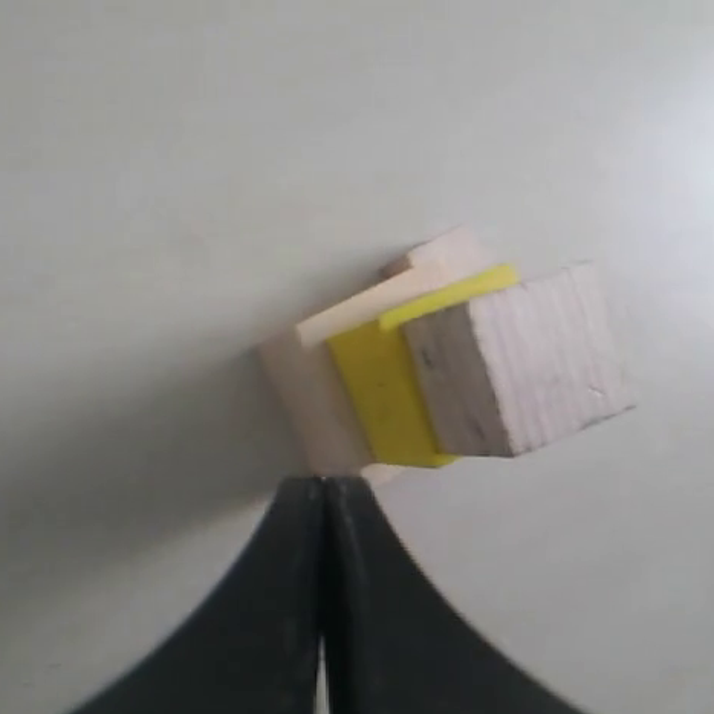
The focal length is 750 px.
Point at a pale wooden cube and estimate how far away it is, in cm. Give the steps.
Pixel: (517, 366)
Opposite edges: (426, 398), (611, 339)
Size in the image = sqrt((611 - 426)**2 + (398 - 339)**2) = 194 px
Physical size ~ 6.4 cm
Distance = focal length * physical size / size in the image = 750 * 6.4 / 194 = 24.7 cm
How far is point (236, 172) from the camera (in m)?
0.406
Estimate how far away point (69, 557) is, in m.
0.357
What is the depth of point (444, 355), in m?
0.247
